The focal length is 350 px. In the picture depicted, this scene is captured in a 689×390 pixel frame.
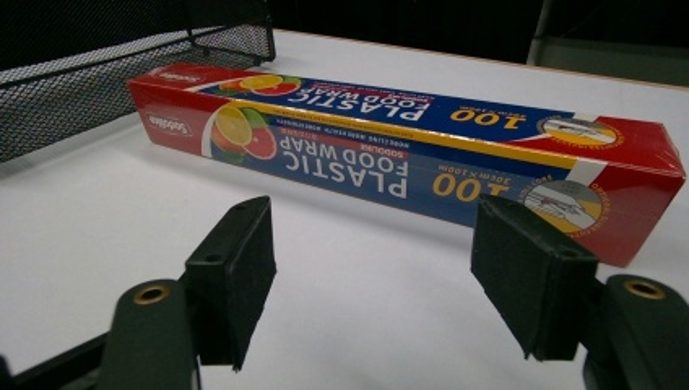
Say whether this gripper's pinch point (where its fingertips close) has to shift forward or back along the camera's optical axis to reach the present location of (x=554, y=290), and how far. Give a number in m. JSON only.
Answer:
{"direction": "back", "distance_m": 0.043}

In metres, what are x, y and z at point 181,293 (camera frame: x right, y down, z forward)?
(-0.029, 0.018, 0.064)

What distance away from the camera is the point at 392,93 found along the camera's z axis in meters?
0.22

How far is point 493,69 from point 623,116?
5.58 inches

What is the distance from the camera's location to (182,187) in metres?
0.25

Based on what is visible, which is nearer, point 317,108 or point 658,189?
point 658,189

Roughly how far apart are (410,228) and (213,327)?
0.15 metres

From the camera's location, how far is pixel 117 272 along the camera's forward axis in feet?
0.62

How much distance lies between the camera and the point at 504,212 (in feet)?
0.29

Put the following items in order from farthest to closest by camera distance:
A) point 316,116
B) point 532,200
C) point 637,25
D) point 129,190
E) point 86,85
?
1. point 637,25
2. point 86,85
3. point 129,190
4. point 316,116
5. point 532,200

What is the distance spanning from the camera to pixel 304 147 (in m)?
0.22

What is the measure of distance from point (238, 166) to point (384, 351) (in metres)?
0.18

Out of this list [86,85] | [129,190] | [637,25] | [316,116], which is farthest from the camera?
[637,25]

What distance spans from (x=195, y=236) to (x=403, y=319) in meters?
0.13

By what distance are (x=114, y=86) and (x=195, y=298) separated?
0.32 meters

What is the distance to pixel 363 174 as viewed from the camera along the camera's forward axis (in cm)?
21.4

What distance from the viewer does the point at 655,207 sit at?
15.2cm

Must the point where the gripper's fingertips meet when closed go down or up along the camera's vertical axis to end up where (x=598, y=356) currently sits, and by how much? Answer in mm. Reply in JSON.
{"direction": "down", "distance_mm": 23}

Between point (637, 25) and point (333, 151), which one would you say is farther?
point (637, 25)

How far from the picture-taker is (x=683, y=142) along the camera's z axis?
0.882 feet

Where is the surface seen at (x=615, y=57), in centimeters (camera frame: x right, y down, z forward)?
(101.7, -51.5, 131.5)

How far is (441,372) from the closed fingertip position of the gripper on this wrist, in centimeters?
7.9

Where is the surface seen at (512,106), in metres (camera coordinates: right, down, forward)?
(0.095, -0.050, 0.199)

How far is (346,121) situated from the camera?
0.650 ft

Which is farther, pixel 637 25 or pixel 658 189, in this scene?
pixel 637 25

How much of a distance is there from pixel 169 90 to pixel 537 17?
64.88 inches

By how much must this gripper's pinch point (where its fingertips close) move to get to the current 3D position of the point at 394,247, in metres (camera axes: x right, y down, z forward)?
(0.019, 0.023, 0.086)
